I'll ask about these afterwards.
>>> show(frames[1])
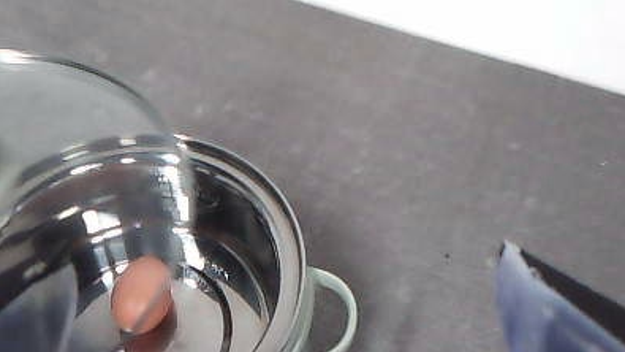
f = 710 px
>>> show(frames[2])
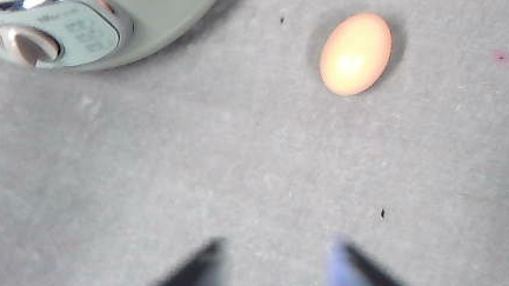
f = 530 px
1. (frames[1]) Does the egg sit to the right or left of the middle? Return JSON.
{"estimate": "left"}
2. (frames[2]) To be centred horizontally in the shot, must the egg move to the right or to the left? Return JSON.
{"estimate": "left"}
